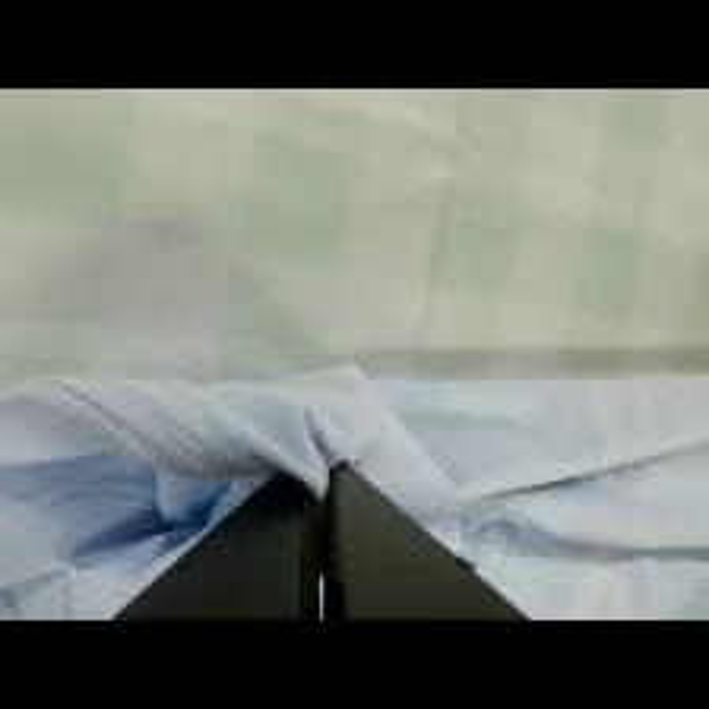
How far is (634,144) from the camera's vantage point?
1.084 ft

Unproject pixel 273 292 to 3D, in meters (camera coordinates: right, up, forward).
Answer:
(-0.019, 0.024, 0.250)

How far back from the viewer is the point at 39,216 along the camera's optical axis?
0.692ft

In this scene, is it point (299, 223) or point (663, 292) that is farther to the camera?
point (663, 292)

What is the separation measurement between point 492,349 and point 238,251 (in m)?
0.114

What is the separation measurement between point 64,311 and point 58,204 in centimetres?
3.0

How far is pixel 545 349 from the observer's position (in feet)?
1.036

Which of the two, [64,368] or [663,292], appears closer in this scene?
[64,368]

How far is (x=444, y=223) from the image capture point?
0.282m

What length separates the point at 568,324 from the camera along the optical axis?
32.1 cm

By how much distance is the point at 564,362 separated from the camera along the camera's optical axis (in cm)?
32.2

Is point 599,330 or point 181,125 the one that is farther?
point 599,330

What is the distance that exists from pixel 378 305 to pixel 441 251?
0.034m

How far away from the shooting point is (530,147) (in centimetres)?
30.0

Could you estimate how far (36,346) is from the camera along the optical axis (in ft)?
0.701

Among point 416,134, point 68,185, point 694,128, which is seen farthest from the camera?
point 694,128

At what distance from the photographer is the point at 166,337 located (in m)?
0.233

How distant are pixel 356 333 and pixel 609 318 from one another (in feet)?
0.432

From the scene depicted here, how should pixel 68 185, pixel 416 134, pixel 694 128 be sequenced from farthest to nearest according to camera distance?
pixel 694 128
pixel 416 134
pixel 68 185

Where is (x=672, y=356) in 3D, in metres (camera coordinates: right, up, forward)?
(0.162, 0.005, 0.359)

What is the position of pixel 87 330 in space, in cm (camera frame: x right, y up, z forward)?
(-7.0, 1.0, 22.0)

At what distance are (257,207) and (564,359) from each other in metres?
0.153

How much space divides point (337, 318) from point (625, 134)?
6.40 inches
